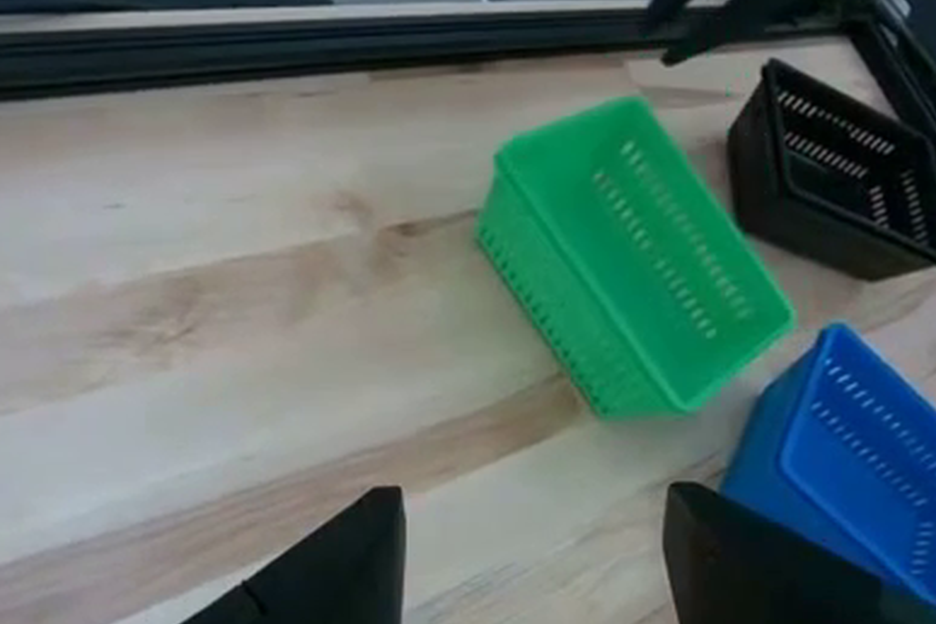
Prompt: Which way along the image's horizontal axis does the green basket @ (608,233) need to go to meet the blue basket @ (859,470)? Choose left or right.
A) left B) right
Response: B

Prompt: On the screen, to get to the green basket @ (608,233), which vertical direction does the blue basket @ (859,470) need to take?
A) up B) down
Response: A

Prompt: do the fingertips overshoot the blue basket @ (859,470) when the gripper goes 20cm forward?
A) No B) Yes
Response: A

